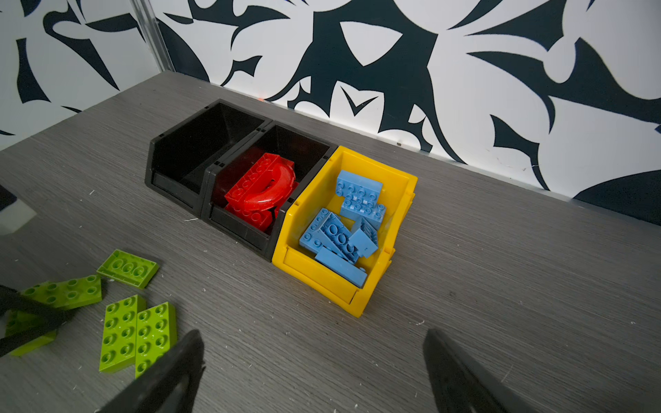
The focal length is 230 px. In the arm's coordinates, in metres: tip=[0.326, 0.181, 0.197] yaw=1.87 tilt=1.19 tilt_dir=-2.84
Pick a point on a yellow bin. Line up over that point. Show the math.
Yellow bin: pixel (314, 282)
Where the gripper would land: (314, 393)
Offset right in the picture ~ 0.000 m
Offset up in the picture ~ 0.093 m
Picture right, in the arm's axes = (cos(yaw), sin(yaw)) = (cos(1.87), sin(1.87)) = (-0.295, 0.956)
Picture up, in the arm's axes = (-sin(yaw), cos(yaw)) = (-0.956, -0.295)
Move = offset right * picture right + offset up * picture up = 0.000 * (-0.295, 0.956) + 0.093 * (-0.956, -0.295) = (-0.089, -0.027) m
New position = tip + move = (0.326, 0.181) + (-0.089, -0.027) = (0.237, 0.154) m
Length of the move = sqrt((-0.089)**2 + (-0.027)**2) = 0.093 m
Lined up already (within 0.02 m)? 0.093 >= 0.02, so no
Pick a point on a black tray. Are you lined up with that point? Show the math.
Black tray: pixel (236, 232)
Where the gripper would land: (314, 393)
Offset right in the picture ~ -0.101 m
Offset up in the picture ~ 0.155 m
Picture right, in the arm's axes = (cos(yaw), sin(yaw)) = (cos(1.87), sin(1.87)) = (-0.295, 0.956)
Picture up, in the arm's axes = (-sin(yaw), cos(yaw)) = (-0.956, -0.295)
Move = offset right * picture right + offset up * picture up = -0.101 * (-0.295, 0.956) + 0.155 * (-0.956, -0.295) = (-0.118, -0.142) m
New position = tip + move = (0.326, 0.181) + (-0.118, -0.142) = (0.208, 0.039) m
Length of the move = sqrt((-0.118)**2 + (-0.142)**2) = 0.185 m
Lined up (within 0.02 m)? 0.185 >= 0.02, so no
